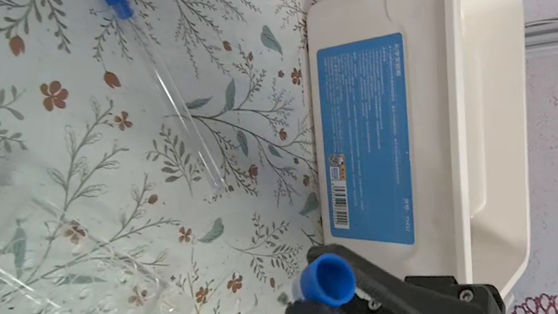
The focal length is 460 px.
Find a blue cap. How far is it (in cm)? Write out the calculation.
Position in the image: (325, 280)
Edge pixels: (301, 272), (355, 285)
Size in the image = sqrt((355 - 301)^2 + (285 - 272)^2) = 56 px
Real size: about 1.8 cm
Depth = focal length * real size / size in the image = 460 * 1.8 / 56 = 14.8 cm
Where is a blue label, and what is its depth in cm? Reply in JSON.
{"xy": [362, 70], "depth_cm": 43.8}
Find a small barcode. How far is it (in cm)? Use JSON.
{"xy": [339, 187], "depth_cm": 47.6}
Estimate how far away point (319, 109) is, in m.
0.48
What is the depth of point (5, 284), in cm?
26.0
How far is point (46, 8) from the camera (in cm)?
27.7
